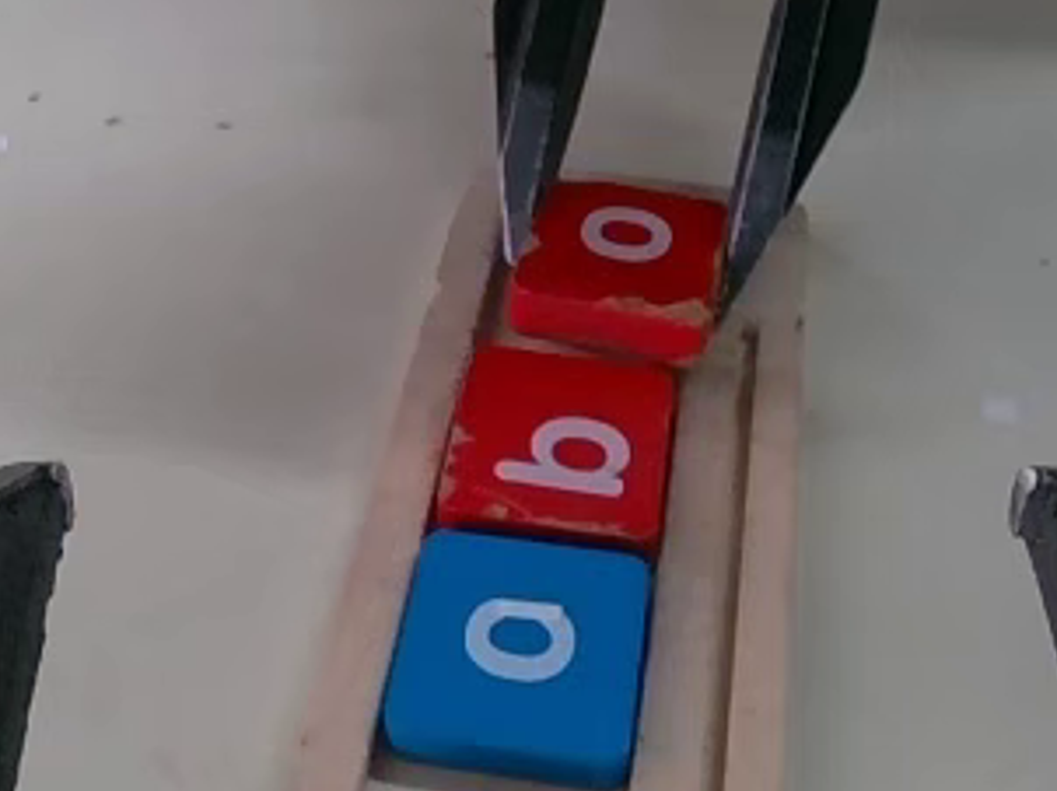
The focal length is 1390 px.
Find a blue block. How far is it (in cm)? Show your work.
Location: (516, 670)
Endpoints: (396, 641), (642, 676)
Size in pixels = √((642 − 396)² + (676 − 641)²) = 248 px
True size ≈ 3.2 cm
Depth = focal length × true size / size in pixels = 1390 × 3.2 / 248 = 17.9 cm
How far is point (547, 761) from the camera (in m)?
0.17
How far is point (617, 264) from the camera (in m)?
0.22
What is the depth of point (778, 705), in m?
0.18
